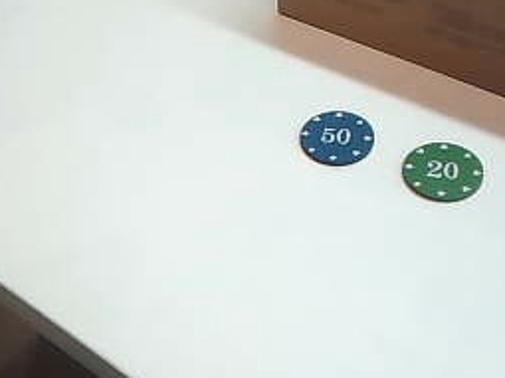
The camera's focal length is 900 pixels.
To crop the green chip at (440, 171) out of this picture while leaving the blue chip at (335, 137) in, which edge, left or right, should the crop come from? -> right
If the green chip at (440, 171) is handed over to where the blue chip at (335, 137) sits, which way does it travel in the image, right or left? -> left
